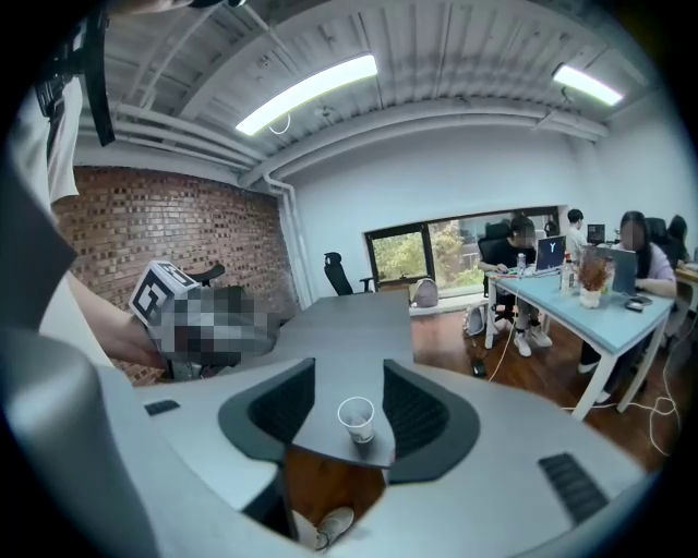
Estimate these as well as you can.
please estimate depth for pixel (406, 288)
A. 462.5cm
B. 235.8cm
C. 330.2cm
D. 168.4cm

B

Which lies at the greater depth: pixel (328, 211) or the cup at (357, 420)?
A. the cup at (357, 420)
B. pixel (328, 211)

B

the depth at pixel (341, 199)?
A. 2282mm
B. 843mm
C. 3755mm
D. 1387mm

A

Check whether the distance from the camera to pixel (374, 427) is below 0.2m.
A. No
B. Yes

A

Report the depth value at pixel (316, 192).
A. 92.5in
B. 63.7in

A

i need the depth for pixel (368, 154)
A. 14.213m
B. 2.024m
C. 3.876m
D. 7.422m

B

